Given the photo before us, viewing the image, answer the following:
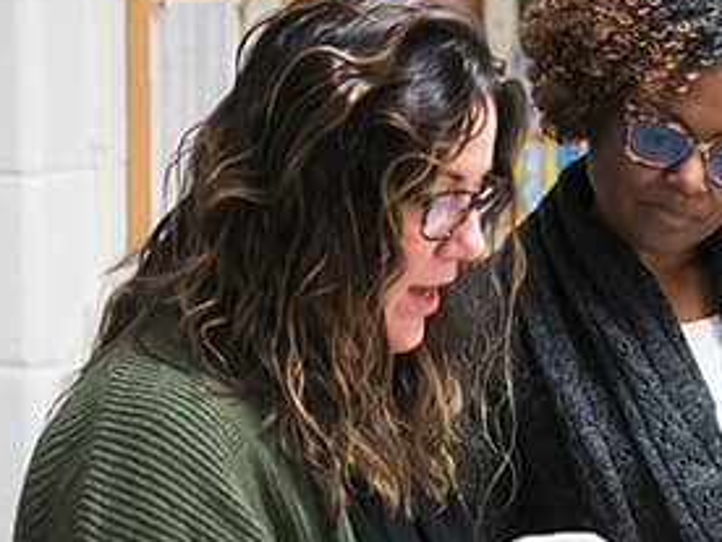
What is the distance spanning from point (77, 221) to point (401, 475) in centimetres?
162

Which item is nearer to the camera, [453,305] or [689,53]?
[453,305]

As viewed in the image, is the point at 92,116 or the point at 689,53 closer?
the point at 689,53

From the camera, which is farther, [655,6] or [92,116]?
[92,116]

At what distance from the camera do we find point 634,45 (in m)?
2.21

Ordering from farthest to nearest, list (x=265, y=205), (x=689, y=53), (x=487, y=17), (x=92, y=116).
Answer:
(x=487, y=17)
(x=92, y=116)
(x=689, y=53)
(x=265, y=205)

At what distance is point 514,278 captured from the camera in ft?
6.67

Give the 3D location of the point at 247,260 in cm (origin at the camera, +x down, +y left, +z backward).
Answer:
(-1, 7, -166)

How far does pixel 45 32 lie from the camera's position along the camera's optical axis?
10.5 feet

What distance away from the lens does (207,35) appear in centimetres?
346

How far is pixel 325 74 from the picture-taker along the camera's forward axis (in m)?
1.64

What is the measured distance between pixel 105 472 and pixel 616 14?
83 cm

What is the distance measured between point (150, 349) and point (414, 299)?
0.59 ft

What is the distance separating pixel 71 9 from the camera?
323cm

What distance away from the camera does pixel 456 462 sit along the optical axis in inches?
72.6

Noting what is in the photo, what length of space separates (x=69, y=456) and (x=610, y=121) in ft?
2.65

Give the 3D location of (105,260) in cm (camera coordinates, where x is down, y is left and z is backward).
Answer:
(-1, 32, -336)

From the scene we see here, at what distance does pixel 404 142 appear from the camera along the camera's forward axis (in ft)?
5.39

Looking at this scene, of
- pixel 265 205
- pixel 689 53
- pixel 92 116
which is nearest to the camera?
pixel 265 205

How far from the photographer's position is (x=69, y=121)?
325cm

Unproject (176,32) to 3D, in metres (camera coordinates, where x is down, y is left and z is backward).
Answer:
(-0.31, 0.24, -3.41)

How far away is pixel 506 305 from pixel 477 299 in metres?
0.24

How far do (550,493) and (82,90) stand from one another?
123 centimetres
